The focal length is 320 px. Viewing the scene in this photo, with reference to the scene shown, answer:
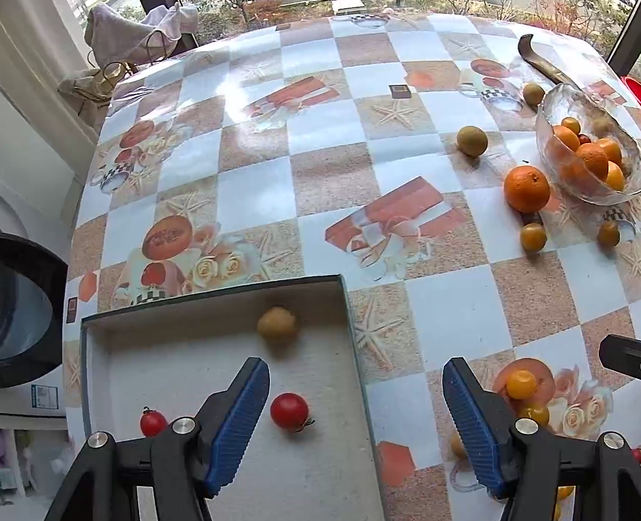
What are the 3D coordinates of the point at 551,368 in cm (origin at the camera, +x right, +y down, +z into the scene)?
(16.1, 7.5, 17.1)

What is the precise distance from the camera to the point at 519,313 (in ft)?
0.624

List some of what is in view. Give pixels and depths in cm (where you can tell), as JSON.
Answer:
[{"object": "shallow grey tray", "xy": [223, 391]}, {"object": "brown round fruit", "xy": [276, 324], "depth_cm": 18.8}]

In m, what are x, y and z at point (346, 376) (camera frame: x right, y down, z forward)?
(0.015, 0.073, 0.191)

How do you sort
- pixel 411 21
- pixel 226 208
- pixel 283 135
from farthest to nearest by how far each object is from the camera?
pixel 411 21 → pixel 283 135 → pixel 226 208

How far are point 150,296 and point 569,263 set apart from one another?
339 mm

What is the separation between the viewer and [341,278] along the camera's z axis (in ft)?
0.590

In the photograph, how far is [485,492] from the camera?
0.486 ft

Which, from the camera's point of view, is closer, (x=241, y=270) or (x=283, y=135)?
(x=241, y=270)

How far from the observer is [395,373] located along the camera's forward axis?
0.621ft

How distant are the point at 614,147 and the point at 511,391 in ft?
0.836

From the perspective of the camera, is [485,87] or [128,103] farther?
[128,103]

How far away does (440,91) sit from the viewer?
27.7cm

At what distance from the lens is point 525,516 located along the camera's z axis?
0.037 meters

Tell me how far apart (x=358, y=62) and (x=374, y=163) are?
0.155m

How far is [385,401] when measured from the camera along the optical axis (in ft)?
0.602

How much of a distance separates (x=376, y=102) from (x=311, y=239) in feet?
0.512

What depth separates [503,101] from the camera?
0.266 m
